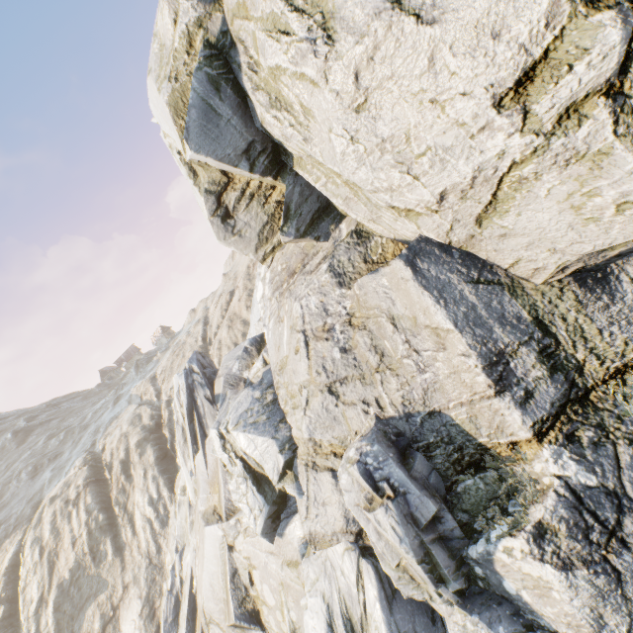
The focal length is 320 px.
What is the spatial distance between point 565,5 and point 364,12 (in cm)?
322

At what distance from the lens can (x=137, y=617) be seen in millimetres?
20281

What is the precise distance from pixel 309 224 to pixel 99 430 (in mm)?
51493

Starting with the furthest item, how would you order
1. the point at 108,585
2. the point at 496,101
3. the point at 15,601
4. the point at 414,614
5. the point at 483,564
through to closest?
1. the point at 15,601
2. the point at 108,585
3. the point at 414,614
4. the point at 483,564
5. the point at 496,101

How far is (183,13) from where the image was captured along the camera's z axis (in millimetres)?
8906

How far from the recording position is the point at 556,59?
179 inches

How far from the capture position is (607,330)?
661cm

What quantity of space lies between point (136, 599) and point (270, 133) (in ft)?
95.7

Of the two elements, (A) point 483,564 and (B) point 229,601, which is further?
(B) point 229,601

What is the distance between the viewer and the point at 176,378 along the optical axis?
21594 millimetres

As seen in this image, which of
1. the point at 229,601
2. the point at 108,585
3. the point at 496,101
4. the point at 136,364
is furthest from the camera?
the point at 136,364

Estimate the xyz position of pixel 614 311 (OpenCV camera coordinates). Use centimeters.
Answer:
(618, -11, 656)

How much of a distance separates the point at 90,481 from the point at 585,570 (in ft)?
132

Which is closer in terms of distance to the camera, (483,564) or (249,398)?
(483,564)

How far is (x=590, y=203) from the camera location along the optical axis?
217 inches

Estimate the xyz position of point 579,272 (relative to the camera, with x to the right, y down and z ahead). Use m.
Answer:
(5.75, -0.96, 6.93)

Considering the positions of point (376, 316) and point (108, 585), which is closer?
point (376, 316)

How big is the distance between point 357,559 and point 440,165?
11.0 m

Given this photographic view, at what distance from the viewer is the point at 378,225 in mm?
9703

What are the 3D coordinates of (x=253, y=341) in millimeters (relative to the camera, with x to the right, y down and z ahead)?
(-3327, 1336, 16766)

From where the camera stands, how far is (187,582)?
1847 centimetres

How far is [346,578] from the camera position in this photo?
9.70 m

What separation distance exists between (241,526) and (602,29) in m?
18.2
